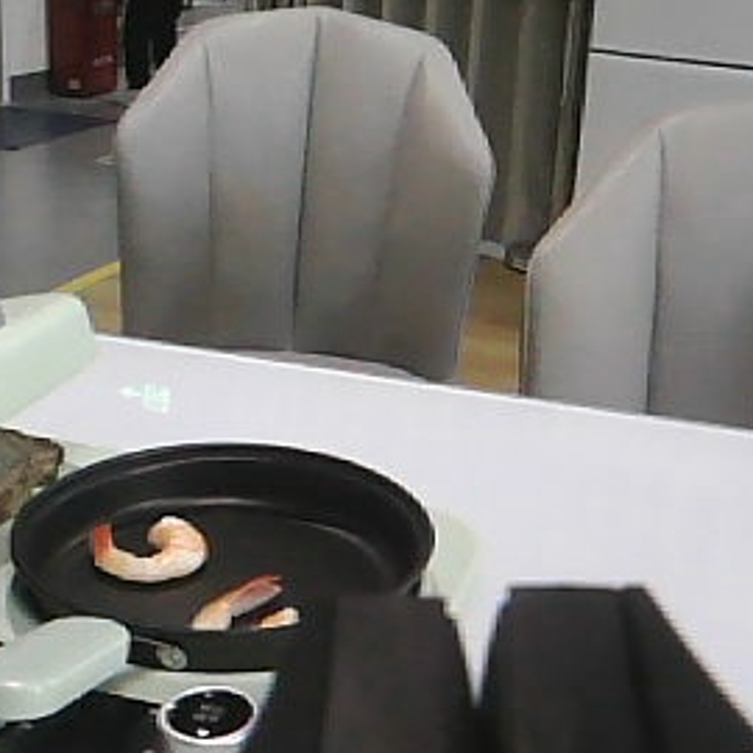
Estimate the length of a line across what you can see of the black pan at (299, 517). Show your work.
Actual size ≈ 15.7 cm
Edge pixels: (15, 557), (428, 557)
Apparent size = 428 - 15 = 413 px
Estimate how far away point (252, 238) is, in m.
1.859
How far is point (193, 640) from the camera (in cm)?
47.1
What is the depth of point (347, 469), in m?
0.610
